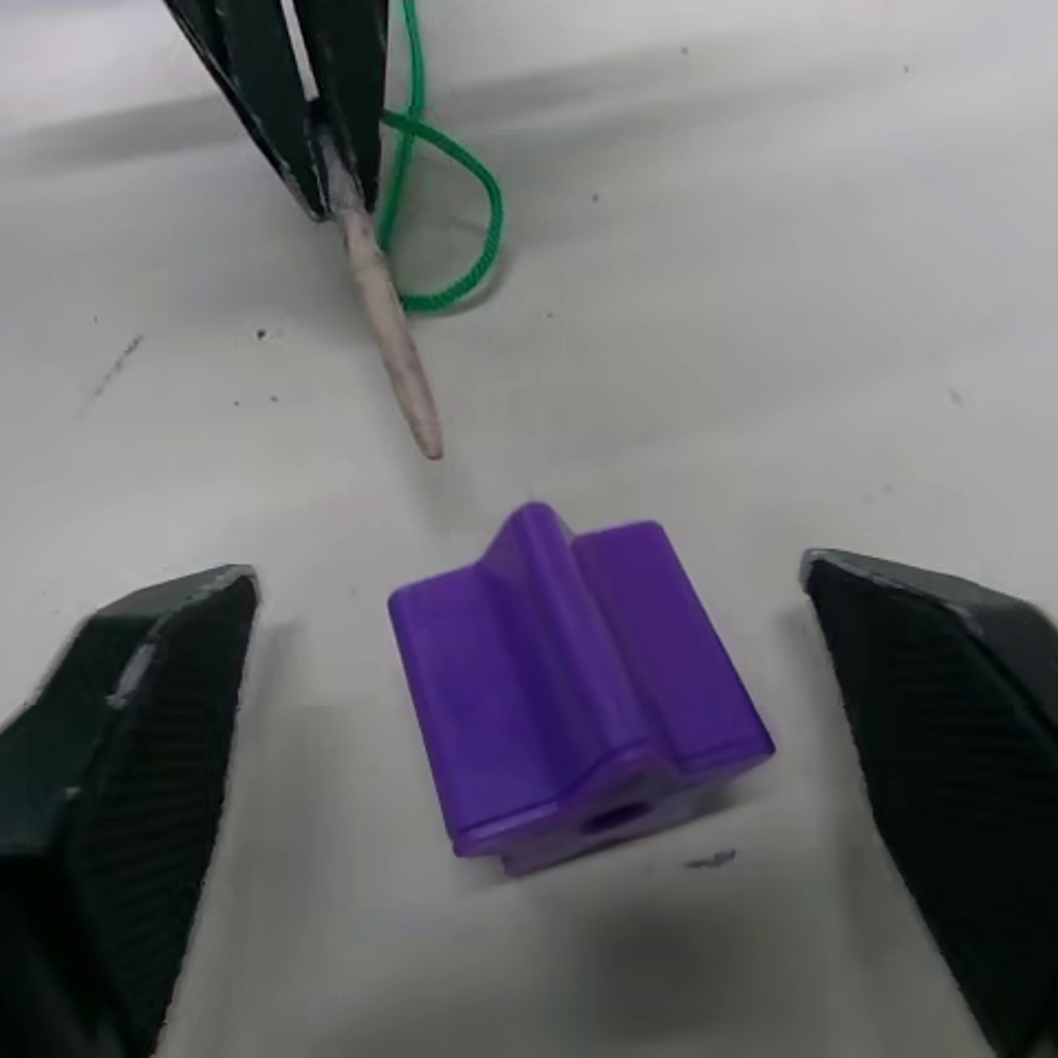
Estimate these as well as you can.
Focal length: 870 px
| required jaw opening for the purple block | 3.3 cm. |
